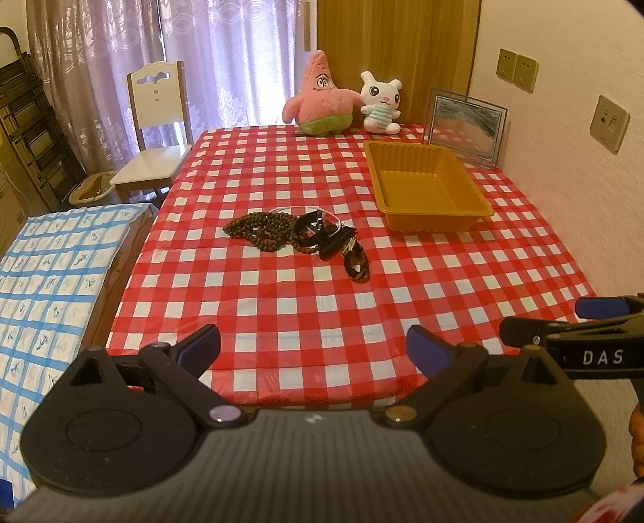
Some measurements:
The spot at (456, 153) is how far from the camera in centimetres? 69
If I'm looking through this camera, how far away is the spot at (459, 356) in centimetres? 8
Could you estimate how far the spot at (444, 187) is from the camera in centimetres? 61
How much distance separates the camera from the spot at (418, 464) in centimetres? 4
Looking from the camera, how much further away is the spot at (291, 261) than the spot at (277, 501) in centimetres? 42
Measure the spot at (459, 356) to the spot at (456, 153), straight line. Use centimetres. 75
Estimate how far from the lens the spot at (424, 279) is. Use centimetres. 43
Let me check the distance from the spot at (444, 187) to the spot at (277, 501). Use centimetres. 67
